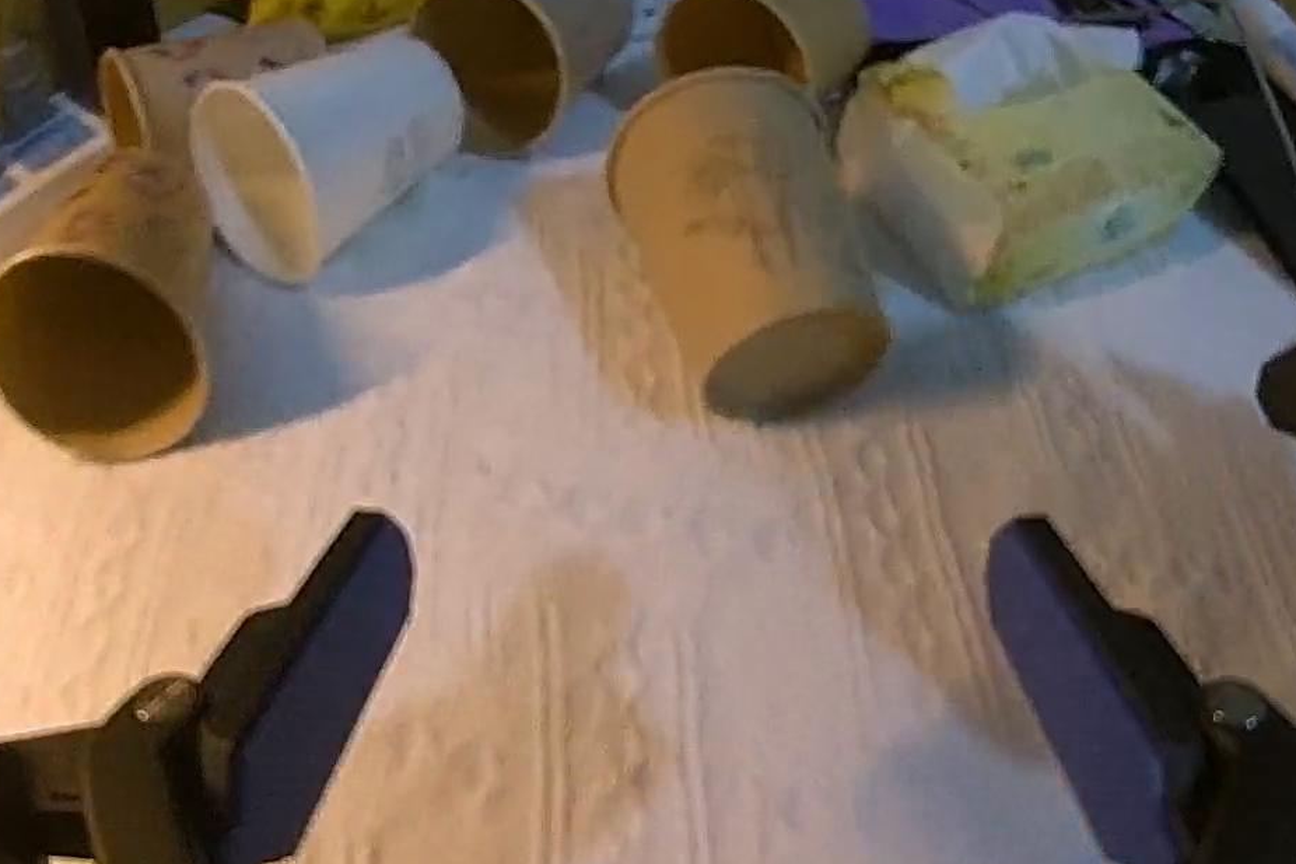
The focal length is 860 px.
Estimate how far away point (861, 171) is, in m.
0.306
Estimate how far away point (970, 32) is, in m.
0.270
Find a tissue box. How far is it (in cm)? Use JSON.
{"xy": [1013, 153], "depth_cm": 25.4}
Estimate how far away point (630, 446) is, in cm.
23.0
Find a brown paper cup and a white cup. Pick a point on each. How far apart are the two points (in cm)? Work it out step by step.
Brown paper cup: pixel (734, 210), depth ≈ 21.7 cm
White cup: pixel (305, 153), depth ≈ 22.9 cm
Difference across the image ≈ 12.4 cm
Depth difference = 22.9 − 21.7 = 1.2 cm
Total distance = √(difference across the image² + depth difference²) = √(12.4² + 1.2²) = 12.5 cm
